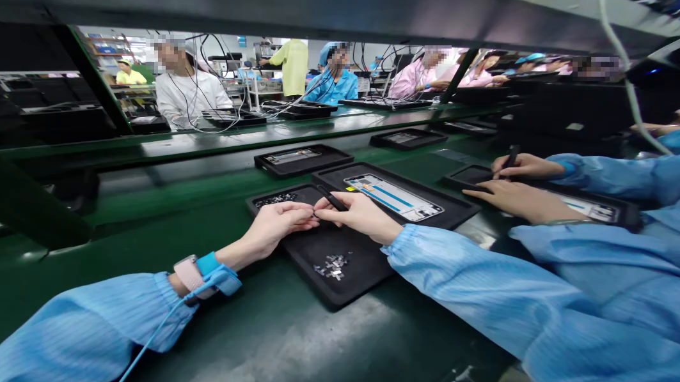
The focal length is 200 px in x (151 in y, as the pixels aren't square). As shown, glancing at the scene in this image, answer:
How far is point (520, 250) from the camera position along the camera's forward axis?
0.392 meters

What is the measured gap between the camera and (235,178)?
1.471ft

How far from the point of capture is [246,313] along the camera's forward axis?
7.69 inches

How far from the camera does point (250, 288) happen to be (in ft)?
0.712

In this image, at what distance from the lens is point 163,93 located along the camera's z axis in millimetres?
952

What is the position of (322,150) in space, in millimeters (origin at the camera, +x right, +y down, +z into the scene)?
(-56, -169, 629)

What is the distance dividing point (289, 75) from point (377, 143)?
2877 mm

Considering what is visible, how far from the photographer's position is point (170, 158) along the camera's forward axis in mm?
511

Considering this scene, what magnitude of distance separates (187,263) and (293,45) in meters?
3.540

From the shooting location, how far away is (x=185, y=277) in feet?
0.500

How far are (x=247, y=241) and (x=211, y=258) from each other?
1.59 inches

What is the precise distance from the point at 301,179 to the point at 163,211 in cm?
29.8

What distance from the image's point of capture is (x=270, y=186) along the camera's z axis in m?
0.429

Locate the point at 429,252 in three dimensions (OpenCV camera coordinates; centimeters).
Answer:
(8.3, 7.9, 23.0)

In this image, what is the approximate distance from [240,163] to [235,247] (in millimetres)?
427

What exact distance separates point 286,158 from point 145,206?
0.366 metres

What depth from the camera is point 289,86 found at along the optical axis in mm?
2651

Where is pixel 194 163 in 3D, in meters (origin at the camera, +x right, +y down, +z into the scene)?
(-0.425, -0.107, 0.500)
